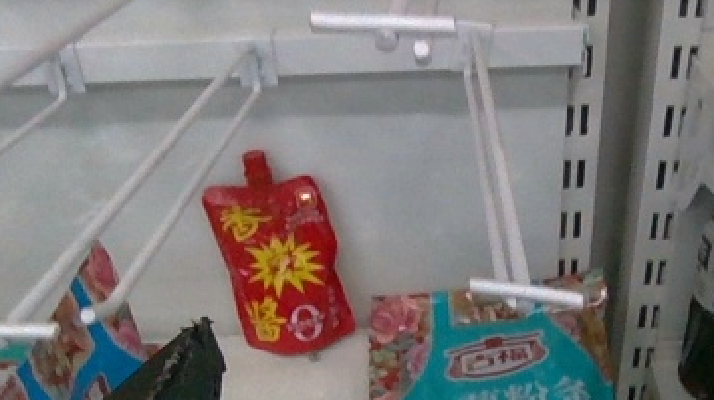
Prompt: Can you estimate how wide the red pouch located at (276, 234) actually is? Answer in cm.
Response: Roughly 9cm.

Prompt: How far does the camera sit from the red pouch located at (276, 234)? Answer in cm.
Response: About 63cm.

